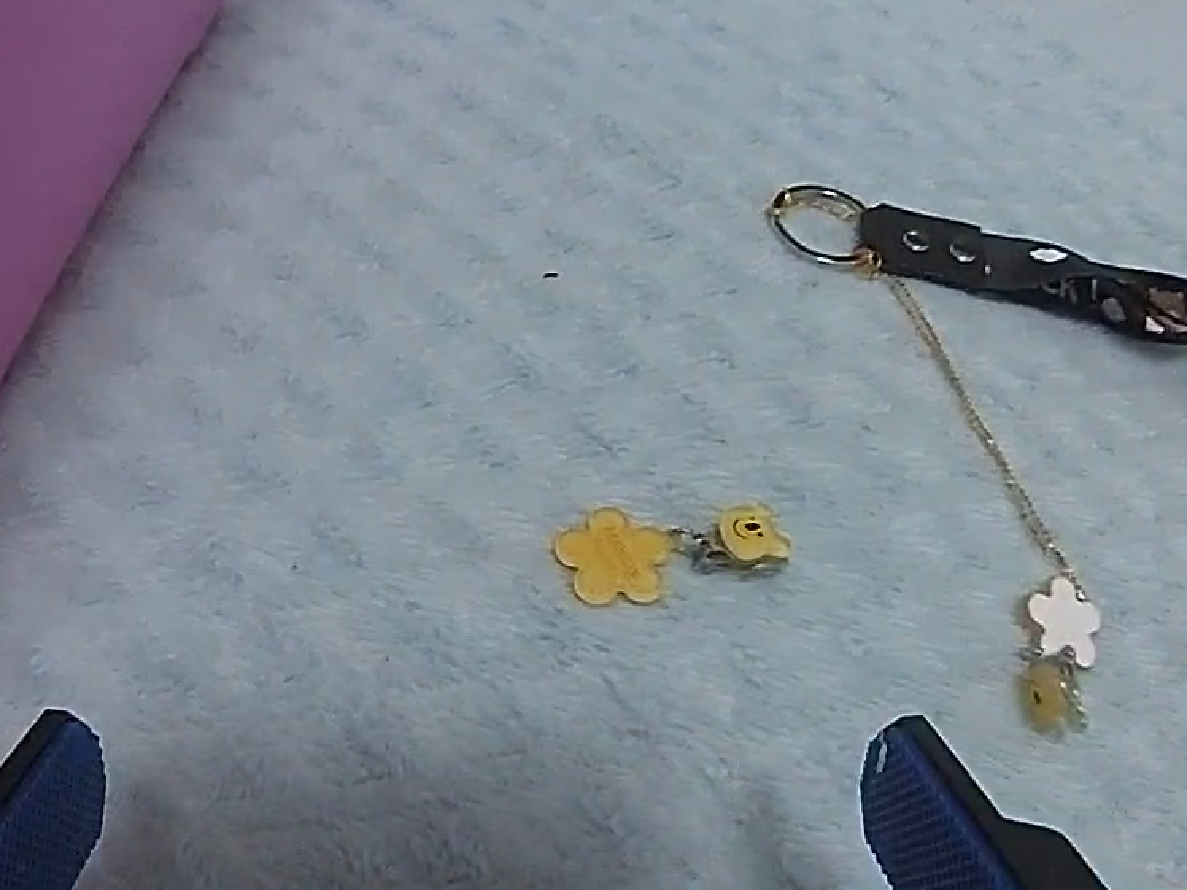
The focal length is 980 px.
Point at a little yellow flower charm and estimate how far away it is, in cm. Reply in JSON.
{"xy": [612, 561], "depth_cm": 17.3}
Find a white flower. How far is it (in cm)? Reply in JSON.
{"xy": [1062, 619], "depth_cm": 16.9}
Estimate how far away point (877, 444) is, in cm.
19.4
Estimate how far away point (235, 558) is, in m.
0.169
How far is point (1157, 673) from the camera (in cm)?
16.6
